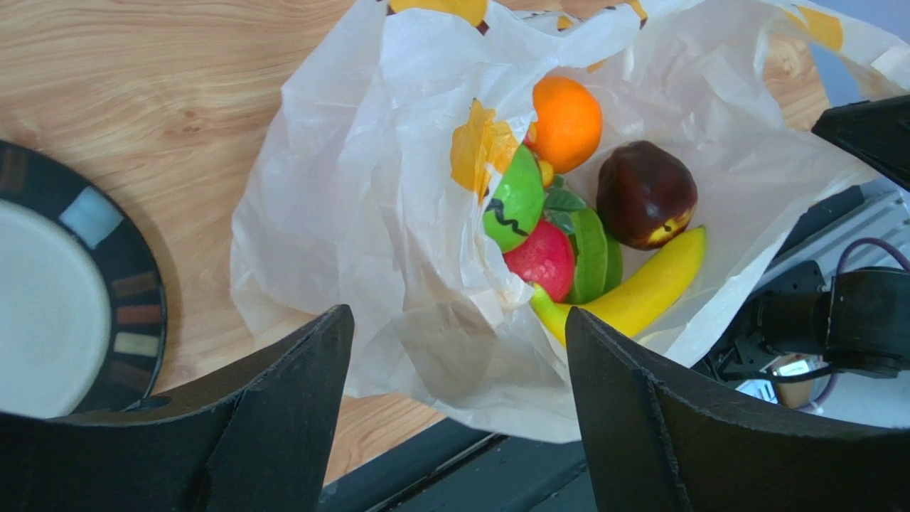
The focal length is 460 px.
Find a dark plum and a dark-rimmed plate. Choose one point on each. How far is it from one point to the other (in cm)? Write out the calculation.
Dark plum: at (645, 195), depth ~ 33.6 cm
Dark-rimmed plate: at (64, 288), depth ~ 28.0 cm
Gap across the image ~ 38.4 cm
Depth gap = 33.6 - 28.0 = 5.6 cm
Straight-line distance = sqrt(gap across the image**2 + depth gap**2) = sqrt(38.4**2 + 5.6**2) = 38.8 cm
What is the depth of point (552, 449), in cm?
39.1
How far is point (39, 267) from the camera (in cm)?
27.7
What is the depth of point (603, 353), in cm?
11.0
